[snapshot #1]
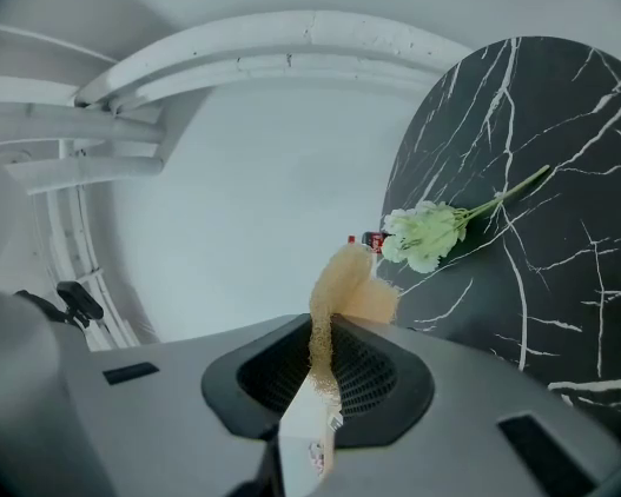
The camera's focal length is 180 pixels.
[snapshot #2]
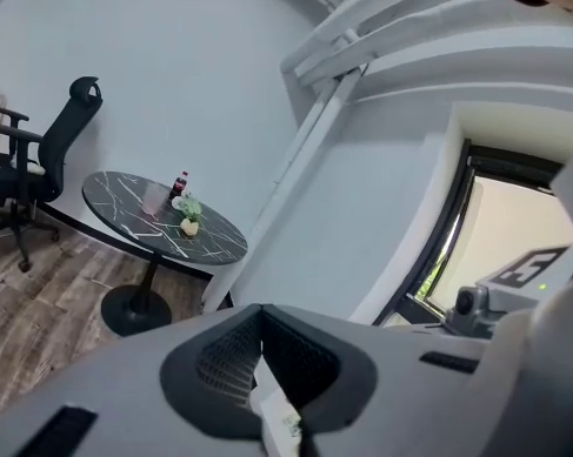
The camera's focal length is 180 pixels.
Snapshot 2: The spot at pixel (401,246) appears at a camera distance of 61.9 cm.
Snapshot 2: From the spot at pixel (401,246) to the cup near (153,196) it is 90.4 cm.
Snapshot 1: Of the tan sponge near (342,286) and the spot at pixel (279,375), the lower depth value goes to the spot at pixel (279,375).
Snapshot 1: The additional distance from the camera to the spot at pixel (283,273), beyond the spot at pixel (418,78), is 70.2 cm.
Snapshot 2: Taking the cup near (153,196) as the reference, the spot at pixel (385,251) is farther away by 15.2 cm.
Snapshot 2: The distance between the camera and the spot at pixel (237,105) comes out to 112.5 cm.
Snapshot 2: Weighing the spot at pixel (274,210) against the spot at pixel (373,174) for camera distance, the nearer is the spot at pixel (373,174).
